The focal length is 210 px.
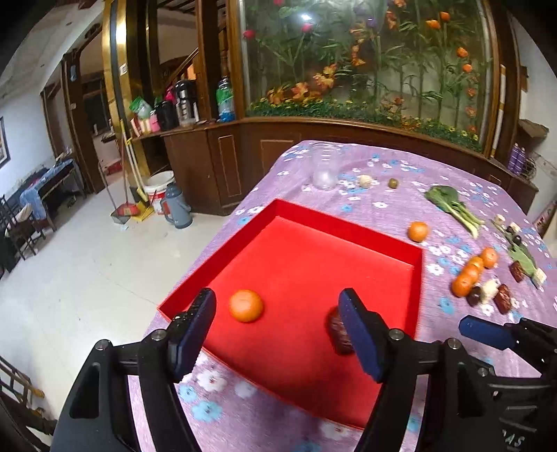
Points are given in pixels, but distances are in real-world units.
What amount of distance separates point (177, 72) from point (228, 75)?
2.187ft

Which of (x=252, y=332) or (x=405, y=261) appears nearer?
(x=252, y=332)

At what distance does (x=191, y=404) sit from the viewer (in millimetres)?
139

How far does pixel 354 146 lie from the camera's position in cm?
63.3

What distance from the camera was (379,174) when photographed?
487mm

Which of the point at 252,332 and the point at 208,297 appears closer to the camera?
the point at 208,297

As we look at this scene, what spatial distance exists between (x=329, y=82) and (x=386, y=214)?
3.635 ft

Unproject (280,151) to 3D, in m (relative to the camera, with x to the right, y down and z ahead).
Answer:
(0.015, -0.556, 1.367)

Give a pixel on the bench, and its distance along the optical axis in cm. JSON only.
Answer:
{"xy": [383, 163], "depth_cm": 54.4}

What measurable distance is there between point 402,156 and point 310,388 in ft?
2.278

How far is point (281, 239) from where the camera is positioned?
0.309 m

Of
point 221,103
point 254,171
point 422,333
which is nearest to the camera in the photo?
point 422,333

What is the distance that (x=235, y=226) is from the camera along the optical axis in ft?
1.108

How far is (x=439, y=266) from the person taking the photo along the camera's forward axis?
0.253 meters

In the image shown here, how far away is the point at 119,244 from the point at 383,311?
1.968 meters

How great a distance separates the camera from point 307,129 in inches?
47.76

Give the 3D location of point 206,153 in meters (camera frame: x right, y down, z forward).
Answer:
(-0.494, -0.560, 1.345)

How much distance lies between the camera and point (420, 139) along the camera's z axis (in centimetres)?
101.2
